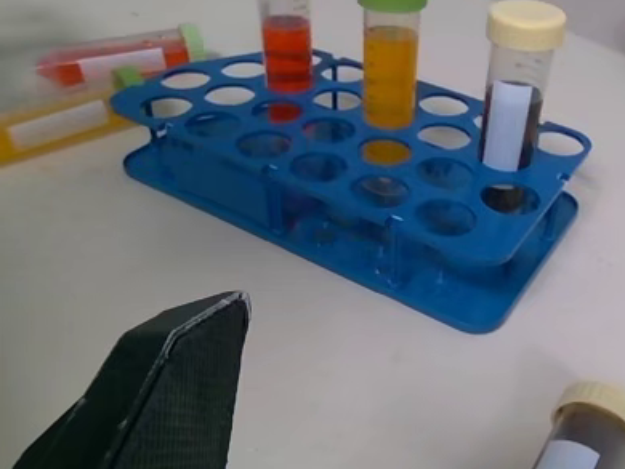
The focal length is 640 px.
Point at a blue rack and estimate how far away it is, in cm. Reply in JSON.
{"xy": [274, 164], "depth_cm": 30.5}
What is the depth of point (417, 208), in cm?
28.9
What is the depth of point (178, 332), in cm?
7.7
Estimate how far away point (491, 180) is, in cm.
31.2
